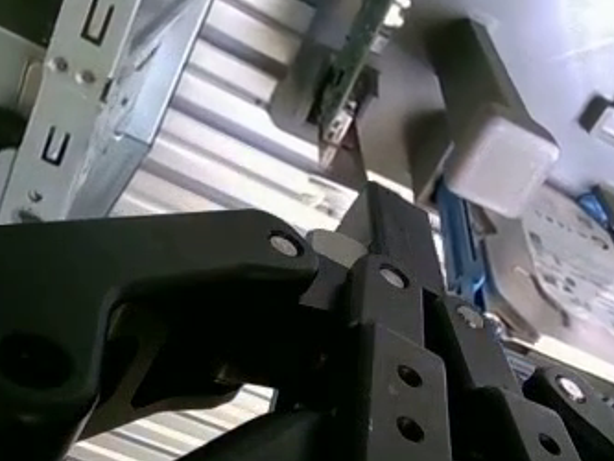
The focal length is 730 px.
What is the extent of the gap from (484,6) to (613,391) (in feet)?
0.595

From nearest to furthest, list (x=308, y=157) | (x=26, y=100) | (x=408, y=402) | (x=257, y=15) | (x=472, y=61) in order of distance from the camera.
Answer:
1. (x=408, y=402)
2. (x=26, y=100)
3. (x=472, y=61)
4. (x=257, y=15)
5. (x=308, y=157)

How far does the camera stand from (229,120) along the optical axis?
0.378 meters

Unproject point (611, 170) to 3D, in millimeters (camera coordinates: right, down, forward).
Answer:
(157, -31, 367)

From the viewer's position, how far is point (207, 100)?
0.373 meters

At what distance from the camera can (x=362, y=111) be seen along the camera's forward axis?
33.6 centimetres

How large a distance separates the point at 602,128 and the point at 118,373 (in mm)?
312

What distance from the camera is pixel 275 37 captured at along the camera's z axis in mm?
355

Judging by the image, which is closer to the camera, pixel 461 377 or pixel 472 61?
pixel 461 377

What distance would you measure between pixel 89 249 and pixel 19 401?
1.05 inches

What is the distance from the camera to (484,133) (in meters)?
0.221

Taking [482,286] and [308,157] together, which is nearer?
[482,286]

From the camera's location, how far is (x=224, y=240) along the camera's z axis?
105 mm

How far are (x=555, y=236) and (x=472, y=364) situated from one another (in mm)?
231

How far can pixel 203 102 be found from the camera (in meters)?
0.374

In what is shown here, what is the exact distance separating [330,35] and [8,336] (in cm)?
29.6

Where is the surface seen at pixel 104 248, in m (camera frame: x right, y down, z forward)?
(-0.025, 0.002, 0.091)

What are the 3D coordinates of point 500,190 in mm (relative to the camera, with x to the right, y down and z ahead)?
(62, -13, 228)

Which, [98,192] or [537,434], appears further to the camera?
[98,192]

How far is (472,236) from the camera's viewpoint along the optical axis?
0.957 ft

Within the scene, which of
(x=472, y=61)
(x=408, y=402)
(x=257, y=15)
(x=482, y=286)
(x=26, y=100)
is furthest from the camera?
(x=257, y=15)

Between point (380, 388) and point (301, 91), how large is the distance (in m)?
0.290

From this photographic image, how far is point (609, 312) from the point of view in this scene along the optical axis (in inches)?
11.29
